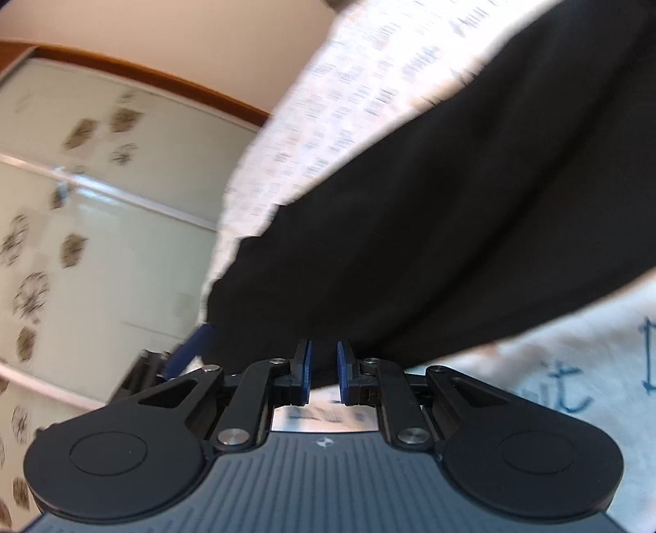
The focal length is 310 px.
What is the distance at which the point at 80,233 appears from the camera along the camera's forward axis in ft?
2.75

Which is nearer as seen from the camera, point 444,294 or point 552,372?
point 552,372

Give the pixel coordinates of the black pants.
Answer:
[431, 213]

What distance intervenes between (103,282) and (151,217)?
0.32 meters

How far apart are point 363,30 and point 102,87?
158.0 cm

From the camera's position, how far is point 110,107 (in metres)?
1.07

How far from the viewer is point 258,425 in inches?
2.41

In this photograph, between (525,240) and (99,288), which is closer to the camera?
(525,240)

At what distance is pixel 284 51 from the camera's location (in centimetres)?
120.8

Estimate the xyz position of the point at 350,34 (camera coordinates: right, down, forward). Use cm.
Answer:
(3.6, -43.5, 42.3)

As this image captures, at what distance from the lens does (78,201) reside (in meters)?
0.86

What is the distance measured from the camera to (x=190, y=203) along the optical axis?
3.838ft

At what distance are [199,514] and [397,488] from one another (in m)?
0.04

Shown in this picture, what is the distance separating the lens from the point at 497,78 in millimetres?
117

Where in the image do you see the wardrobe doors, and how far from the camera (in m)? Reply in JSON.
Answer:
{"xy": [82, 205], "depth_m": 0.871}

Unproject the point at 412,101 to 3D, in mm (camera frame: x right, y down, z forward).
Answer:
(69, -147, 220)

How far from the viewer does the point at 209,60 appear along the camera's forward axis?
4.006 feet

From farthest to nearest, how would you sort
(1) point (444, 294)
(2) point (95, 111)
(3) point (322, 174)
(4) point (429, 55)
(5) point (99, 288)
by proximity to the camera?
(2) point (95, 111)
(5) point (99, 288)
(3) point (322, 174)
(4) point (429, 55)
(1) point (444, 294)

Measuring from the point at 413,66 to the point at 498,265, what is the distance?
0.23 m
